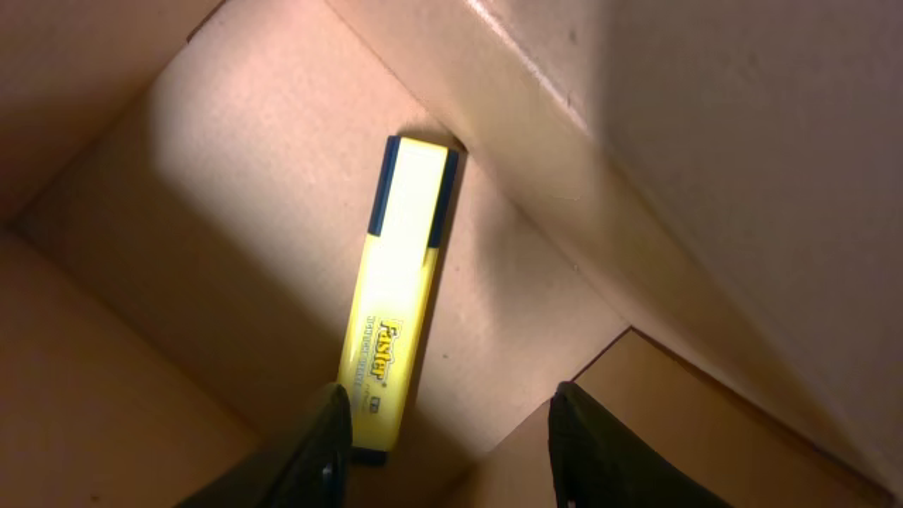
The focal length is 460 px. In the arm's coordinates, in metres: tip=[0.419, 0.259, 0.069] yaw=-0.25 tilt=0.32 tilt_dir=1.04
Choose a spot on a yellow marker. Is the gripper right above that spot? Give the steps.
Yellow marker: at (418, 162)
Where the gripper would land: (429, 321)
Error right in the picture ≈ -0.004 m
Error up in the picture ≈ 0.057 m
Picture right, in the arm's axes = (cos(yaw), sin(yaw)) = (cos(-0.25), sin(-0.25)) = (0.969, -0.247)
Picture up, in the arm's axes = (-sin(yaw), cos(yaw)) = (0.247, 0.969)
Move = error right * picture right + error up * picture up = -0.004 * (0.969, -0.247) + 0.057 * (0.247, 0.969) = (0.010, 0.056) m
New position = tip + move = (0.419, 0.259) + (0.010, 0.056) = (0.429, 0.315) m
Length of the move = sqrt(0.010^2 + 0.056^2) = 0.057 m
Lined up (within 0.02 m)? 0.057 >= 0.02, so no
